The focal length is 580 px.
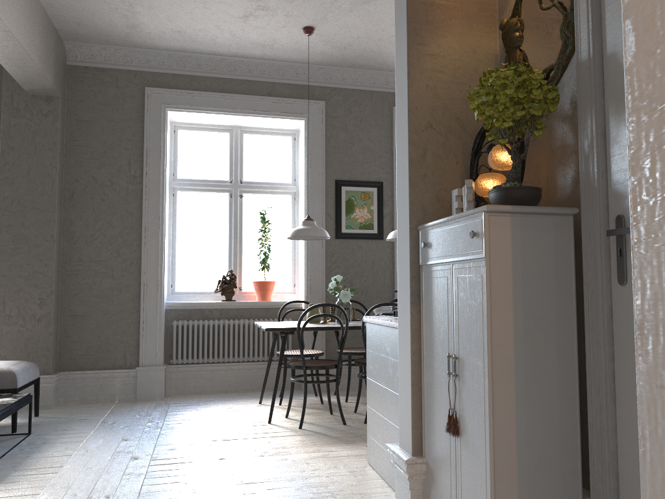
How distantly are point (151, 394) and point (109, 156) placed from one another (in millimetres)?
2269

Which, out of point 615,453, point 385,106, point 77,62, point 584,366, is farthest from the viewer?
point 385,106

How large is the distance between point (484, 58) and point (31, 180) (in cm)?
422

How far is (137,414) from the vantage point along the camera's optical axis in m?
4.74

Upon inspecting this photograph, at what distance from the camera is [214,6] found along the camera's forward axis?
4.65m

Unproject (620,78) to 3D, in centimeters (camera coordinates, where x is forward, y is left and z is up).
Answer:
(189, -86, 56)

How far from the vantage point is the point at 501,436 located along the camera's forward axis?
1.90 m

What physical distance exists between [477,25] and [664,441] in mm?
2431

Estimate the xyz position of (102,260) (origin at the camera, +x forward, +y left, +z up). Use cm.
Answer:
(537, 237, -10)

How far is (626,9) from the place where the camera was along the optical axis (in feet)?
2.39

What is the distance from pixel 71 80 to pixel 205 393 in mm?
3244

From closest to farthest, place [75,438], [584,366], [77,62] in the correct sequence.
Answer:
[584,366] < [75,438] < [77,62]

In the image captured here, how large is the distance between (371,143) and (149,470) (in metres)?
3.95

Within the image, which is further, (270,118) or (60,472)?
(270,118)

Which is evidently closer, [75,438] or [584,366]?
[584,366]

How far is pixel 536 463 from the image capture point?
192cm

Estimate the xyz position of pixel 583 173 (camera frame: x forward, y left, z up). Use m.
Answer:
(2.02, -0.79, 0.27)

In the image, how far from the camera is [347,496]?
9.27ft

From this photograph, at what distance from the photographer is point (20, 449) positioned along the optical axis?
12.1 feet

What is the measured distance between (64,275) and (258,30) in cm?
283

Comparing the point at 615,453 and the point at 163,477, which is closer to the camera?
the point at 615,453

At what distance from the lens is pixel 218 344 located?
578 centimetres

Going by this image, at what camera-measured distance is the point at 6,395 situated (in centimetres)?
401
